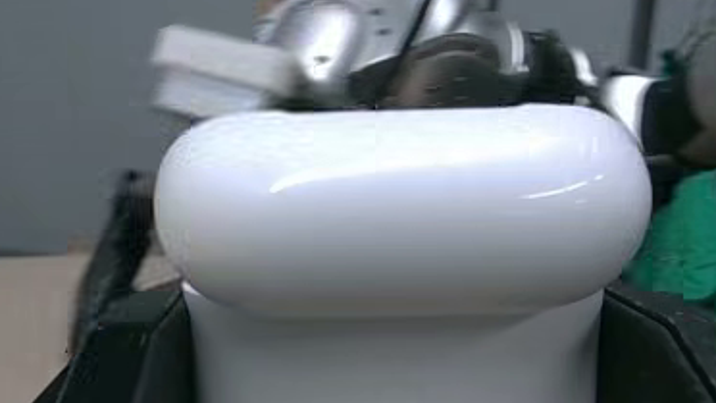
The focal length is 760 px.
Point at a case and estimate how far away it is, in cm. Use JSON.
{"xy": [403, 301], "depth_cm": 8.0}
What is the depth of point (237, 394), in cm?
9.1
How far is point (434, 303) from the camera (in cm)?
8.0
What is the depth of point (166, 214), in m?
0.08
